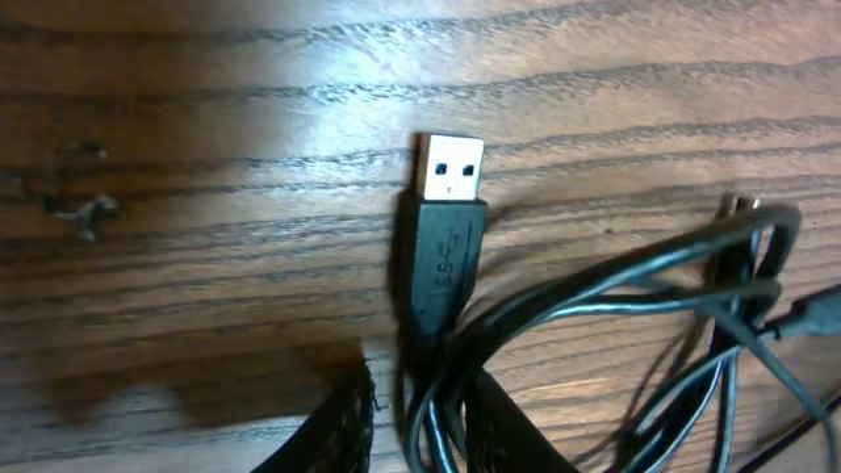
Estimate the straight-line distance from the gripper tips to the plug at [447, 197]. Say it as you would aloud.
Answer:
Forty-three millimetres
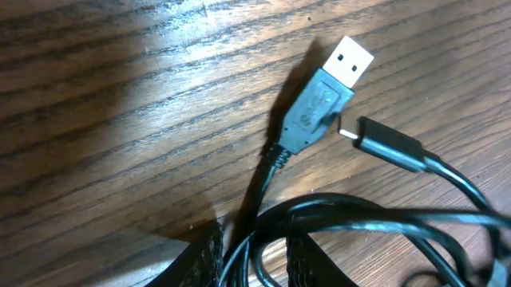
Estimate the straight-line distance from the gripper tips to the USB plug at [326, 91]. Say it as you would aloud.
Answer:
Fifty-eight millimetres
